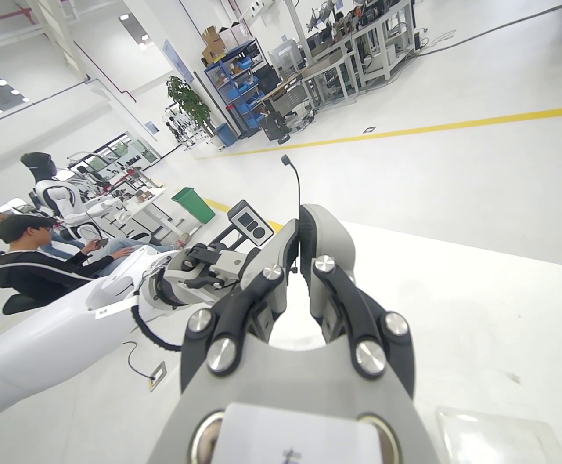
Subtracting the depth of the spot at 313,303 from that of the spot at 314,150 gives two hundred fifty-seven centimetres.
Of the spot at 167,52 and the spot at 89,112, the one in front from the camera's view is the spot at 167,52.
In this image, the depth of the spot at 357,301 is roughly seven centimetres.
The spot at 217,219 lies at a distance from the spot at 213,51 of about three hundred sixty-nine centimetres.
